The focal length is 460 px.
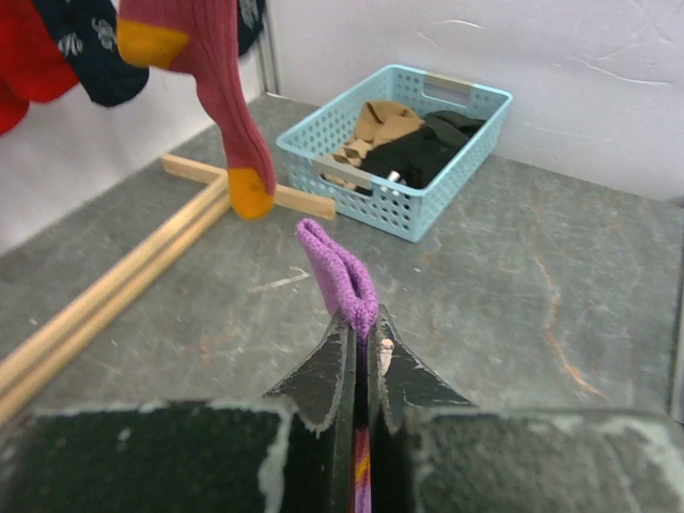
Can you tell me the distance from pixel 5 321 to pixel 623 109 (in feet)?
2.544

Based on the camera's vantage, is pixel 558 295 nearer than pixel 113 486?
No

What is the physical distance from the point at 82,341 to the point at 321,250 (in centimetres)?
39.5

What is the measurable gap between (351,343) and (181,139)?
2.364ft

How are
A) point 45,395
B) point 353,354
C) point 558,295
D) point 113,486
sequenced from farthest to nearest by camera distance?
point 558,295 → point 45,395 → point 353,354 → point 113,486

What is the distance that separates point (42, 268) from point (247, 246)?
232 mm

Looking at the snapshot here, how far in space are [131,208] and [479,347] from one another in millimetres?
471

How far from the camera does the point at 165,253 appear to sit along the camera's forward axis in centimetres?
53.2

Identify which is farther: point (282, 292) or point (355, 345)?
point (282, 292)

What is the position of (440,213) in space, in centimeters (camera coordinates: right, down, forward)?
(12.8, -5.6, 59.2)

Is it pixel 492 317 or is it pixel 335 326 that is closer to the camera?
pixel 335 326

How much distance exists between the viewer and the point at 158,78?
68.7 cm

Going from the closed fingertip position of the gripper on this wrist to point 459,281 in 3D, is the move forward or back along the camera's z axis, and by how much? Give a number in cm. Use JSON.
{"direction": "forward", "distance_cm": 35.7}

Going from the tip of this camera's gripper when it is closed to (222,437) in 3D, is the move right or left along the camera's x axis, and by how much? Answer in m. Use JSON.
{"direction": "left", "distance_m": 0.016}

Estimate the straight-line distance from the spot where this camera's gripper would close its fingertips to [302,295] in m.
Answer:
0.357

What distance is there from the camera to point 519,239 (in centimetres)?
55.1

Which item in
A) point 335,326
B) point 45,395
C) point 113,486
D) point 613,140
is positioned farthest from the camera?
point 613,140

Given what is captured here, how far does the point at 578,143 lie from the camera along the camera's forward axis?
65.1cm

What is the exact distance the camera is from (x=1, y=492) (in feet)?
0.105

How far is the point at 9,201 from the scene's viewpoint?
1.853 ft

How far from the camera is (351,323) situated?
0.124m

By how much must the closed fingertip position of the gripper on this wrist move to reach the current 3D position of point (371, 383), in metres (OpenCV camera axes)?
(-0.002, 0.005, -0.060)

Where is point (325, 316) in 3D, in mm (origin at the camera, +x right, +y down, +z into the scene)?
(-16, 62, 480)

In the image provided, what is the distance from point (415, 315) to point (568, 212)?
0.273 meters

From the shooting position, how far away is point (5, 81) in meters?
0.454

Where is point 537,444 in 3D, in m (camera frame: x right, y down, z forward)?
(0.014, 0.013, 0.031)

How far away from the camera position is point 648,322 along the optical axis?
455 millimetres
